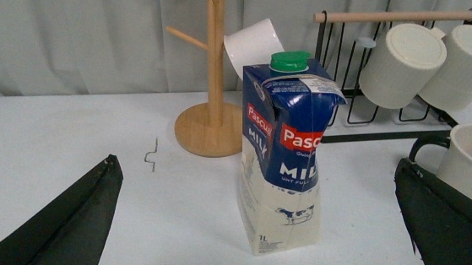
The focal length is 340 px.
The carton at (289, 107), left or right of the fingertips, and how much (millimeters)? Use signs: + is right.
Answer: +40
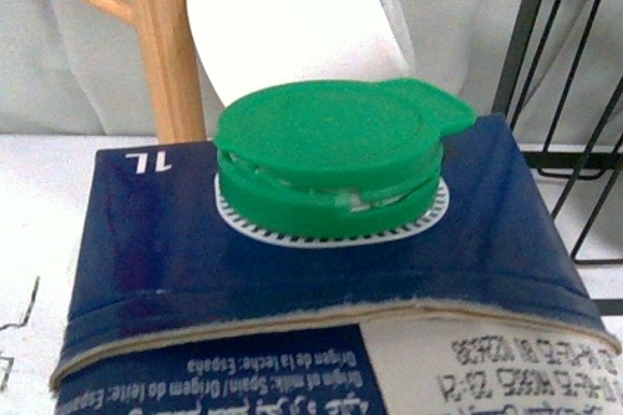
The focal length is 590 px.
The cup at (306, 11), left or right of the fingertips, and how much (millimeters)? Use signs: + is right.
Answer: -13
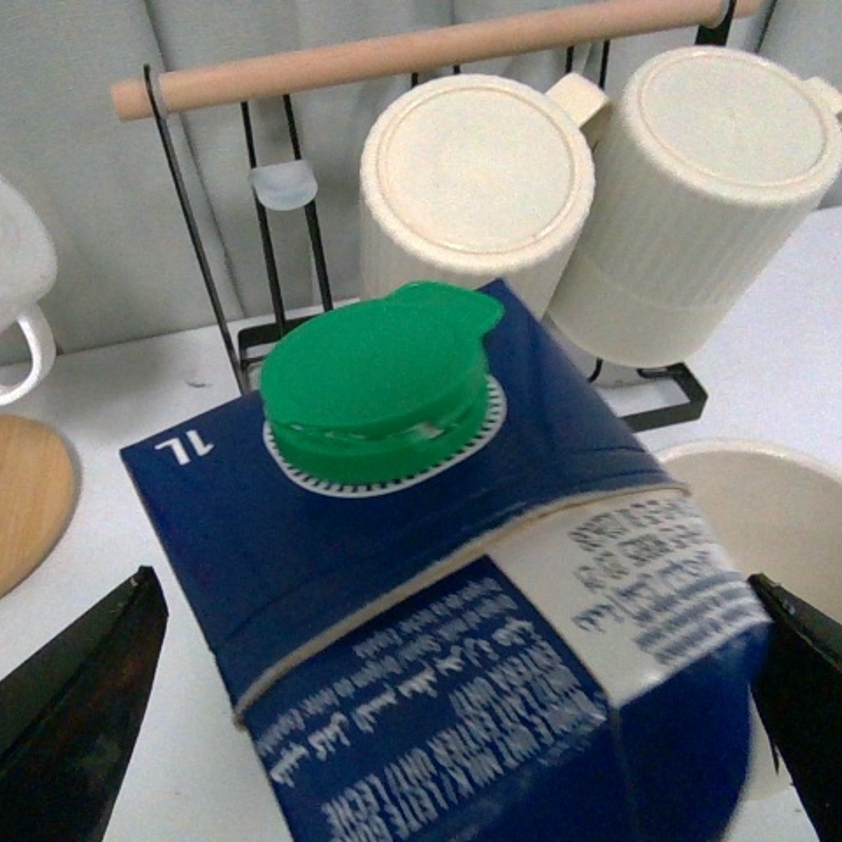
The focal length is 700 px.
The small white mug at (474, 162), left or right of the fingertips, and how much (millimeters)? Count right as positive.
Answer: +23
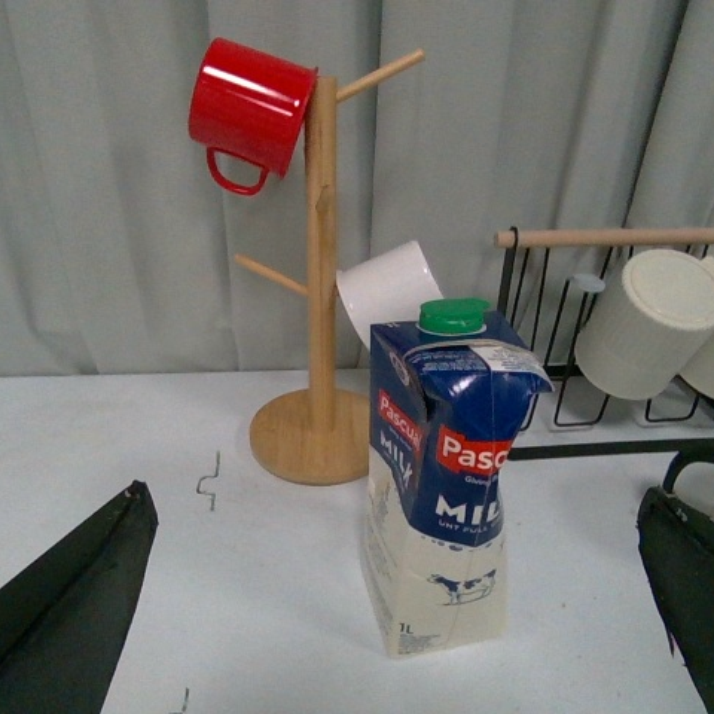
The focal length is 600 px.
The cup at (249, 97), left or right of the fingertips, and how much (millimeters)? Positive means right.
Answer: -57
